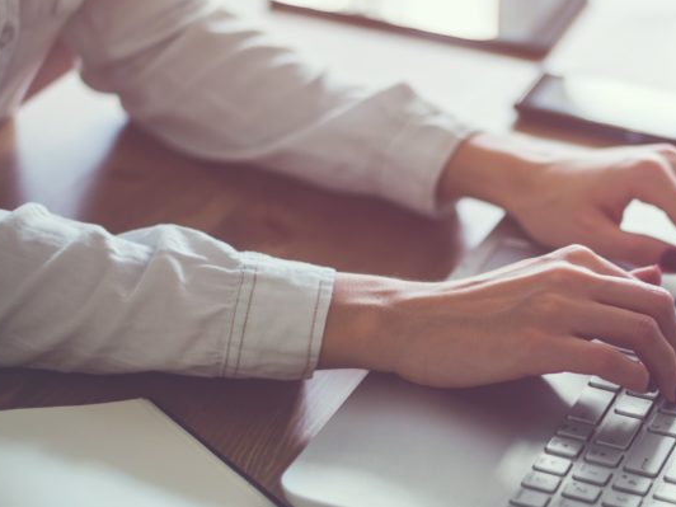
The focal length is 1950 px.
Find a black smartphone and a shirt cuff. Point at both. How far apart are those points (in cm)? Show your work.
Black smartphone: at (619, 112), depth ≈ 123.6 cm
Shirt cuff: at (419, 153), depth ≈ 114.4 cm
Gap in the image plane ≈ 12.8 cm
Depth gap = 123.6 − 114.4 = 9.2 cm
Straight-line distance = √(gap in the image plane² + depth gap²) = √(12.8² + 9.2²) = 15.8 cm
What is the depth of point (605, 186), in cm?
110.1
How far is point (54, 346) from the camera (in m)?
0.971
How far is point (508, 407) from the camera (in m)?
0.959
